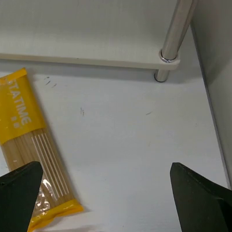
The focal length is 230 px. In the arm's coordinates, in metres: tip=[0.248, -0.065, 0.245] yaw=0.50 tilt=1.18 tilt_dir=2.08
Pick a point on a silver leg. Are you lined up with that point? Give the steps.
Silver leg: pixel (179, 28)
Going straight down, the gripper lands at: (112, 192)
Offset right in the picture ≈ 0.089 m
Offset up in the picture ≈ 0.204 m
Picture right, in the arm's axes = (cos(yaw), sin(yaw)) = (cos(0.50), sin(0.50)) = (0.878, 0.479)
Picture up, in the arm's axes = (-sin(yaw), cos(yaw)) = (-0.479, 0.878)
Move = offset right * picture right + offset up * picture up = 0.089 * (0.878, 0.479) + 0.204 * (-0.479, 0.878) = (-0.020, 0.222) m
Goal = tip + move = (0.248, -0.065) + (-0.020, 0.222) = (0.228, 0.157) m
Distance to move = sqrt((-0.020)^2 + 0.222^2) = 0.223 m
Lined up (within 0.02 m)? 0.223 >= 0.02, so no
